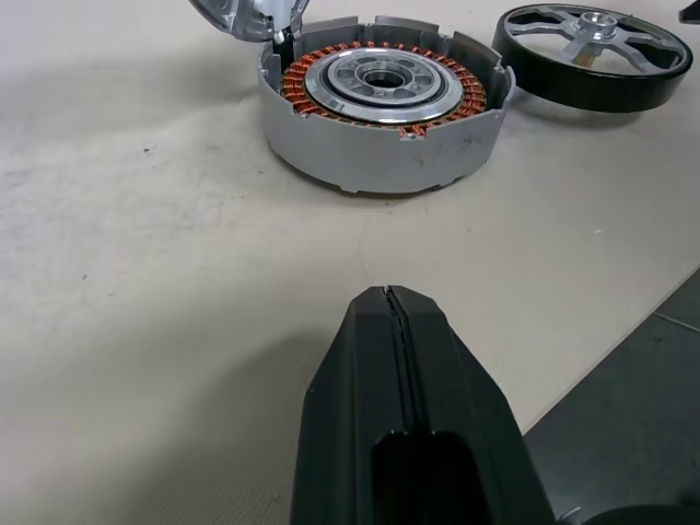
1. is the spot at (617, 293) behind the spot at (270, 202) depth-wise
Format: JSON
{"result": false}
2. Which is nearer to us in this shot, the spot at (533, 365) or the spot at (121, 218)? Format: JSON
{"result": "spot at (533, 365)"}
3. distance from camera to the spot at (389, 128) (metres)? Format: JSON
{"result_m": 0.146}
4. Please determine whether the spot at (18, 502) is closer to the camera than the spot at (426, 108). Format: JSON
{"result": true}
